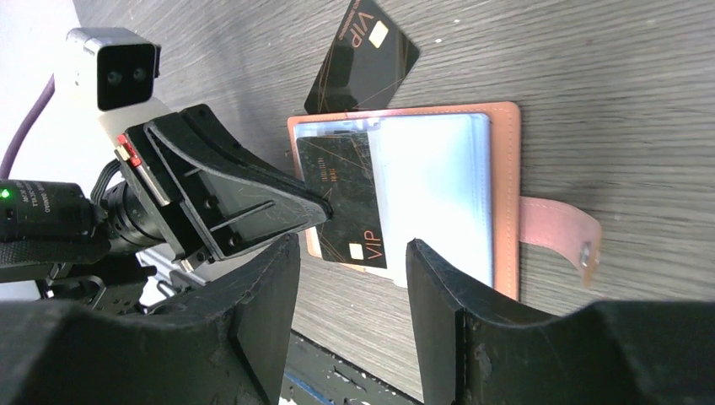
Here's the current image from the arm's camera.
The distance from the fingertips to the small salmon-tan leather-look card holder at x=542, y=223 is 8 centimeters.
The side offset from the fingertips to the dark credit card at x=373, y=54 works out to 1 centimeter right.
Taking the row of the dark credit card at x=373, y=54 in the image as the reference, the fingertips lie below it.
